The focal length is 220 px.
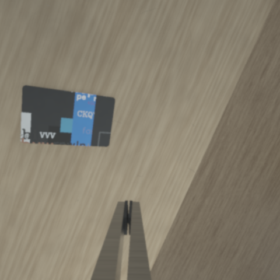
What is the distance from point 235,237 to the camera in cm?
170.6

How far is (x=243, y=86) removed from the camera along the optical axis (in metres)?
1.306

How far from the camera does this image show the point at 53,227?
0.242 metres

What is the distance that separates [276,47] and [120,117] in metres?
1.472

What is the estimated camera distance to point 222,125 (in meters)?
1.334

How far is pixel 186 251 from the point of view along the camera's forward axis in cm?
154.1

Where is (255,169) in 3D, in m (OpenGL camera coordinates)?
(0.833, -0.211, -1.564)

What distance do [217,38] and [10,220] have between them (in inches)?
11.83

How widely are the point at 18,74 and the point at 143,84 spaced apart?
0.388 feet

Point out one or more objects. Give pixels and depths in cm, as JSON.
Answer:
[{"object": "card", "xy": [65, 117], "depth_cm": 21.3}]

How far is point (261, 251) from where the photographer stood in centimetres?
190.1

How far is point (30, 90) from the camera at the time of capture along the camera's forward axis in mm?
195

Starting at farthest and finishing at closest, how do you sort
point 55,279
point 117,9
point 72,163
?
point 55,279
point 72,163
point 117,9

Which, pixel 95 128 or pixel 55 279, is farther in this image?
pixel 55 279

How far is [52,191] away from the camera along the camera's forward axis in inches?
9.05

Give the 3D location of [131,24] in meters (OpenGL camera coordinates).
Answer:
(-0.008, 0.113, -0.212)

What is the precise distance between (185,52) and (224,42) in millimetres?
55

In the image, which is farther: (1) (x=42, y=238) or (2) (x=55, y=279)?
(2) (x=55, y=279)
